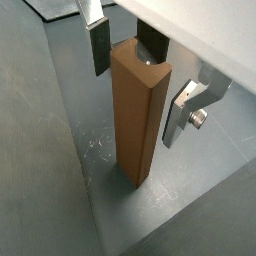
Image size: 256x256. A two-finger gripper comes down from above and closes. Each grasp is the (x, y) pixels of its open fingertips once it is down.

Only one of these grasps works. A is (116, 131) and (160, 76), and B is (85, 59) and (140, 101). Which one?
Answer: A

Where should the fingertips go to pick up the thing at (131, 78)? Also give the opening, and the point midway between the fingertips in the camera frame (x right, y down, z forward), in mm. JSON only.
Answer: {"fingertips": [[109, 66], [175, 130]], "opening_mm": 87, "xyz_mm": [13, -24, 151]}

